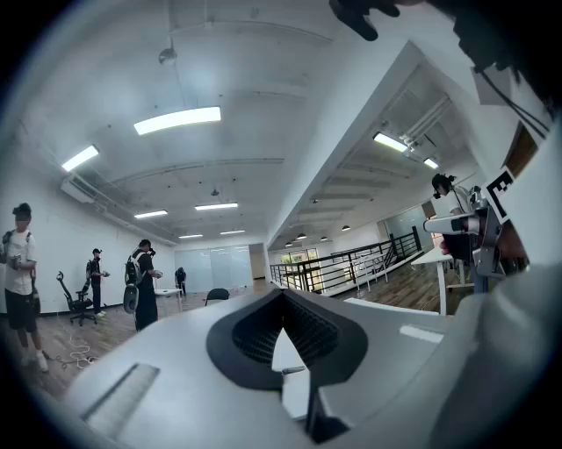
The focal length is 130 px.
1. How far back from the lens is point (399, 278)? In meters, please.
2.561m
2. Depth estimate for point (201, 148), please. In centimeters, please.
222.9cm
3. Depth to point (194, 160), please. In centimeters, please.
247.1cm
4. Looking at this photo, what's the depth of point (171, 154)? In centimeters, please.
211.5cm
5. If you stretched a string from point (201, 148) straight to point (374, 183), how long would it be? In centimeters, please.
613.3cm
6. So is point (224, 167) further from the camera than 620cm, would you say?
no
